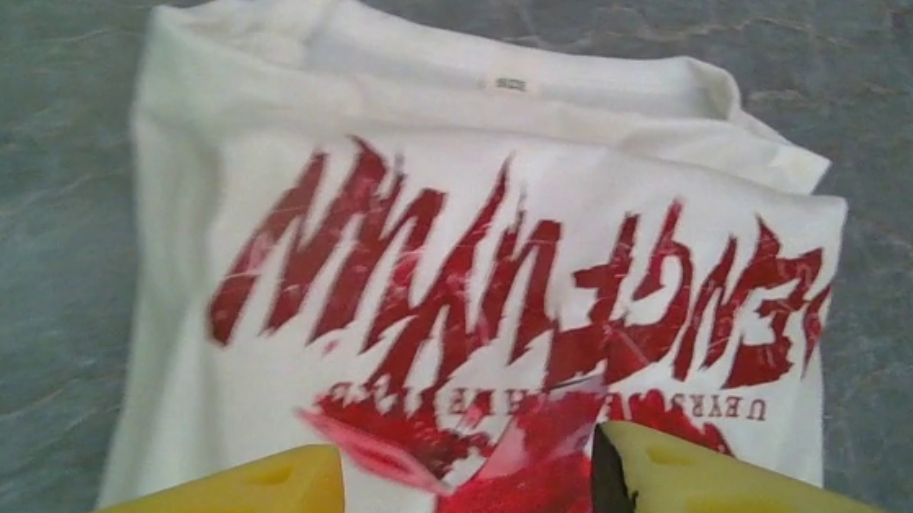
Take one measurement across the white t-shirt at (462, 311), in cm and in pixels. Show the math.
Real span ≈ 24.3 cm
Endpoints: (140, 282), (815, 344)
Apparent span = sqrt((815 - 140)^2 + (344 - 282)^2) = 678 px
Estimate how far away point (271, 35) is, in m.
0.225
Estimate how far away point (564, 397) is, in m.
0.200
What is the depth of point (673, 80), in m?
0.298
